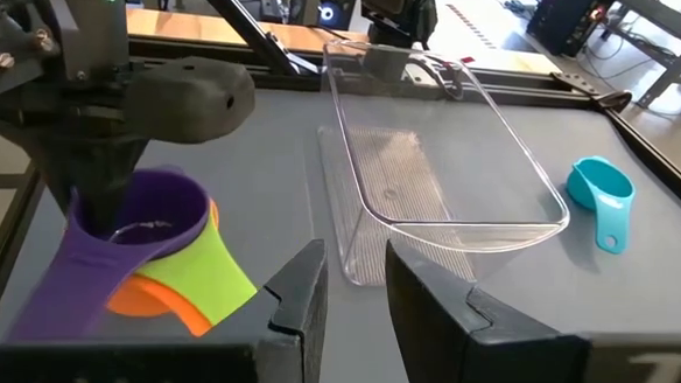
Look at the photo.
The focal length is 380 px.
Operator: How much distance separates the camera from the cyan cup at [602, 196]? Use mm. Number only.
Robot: 411
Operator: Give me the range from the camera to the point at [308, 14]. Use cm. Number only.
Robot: 148.4
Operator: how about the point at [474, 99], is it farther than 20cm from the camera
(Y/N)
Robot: Y.
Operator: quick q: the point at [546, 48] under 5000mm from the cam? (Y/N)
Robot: Y.
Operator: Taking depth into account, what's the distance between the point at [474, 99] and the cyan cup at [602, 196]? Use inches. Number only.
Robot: 6.9
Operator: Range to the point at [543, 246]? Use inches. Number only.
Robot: 15.2
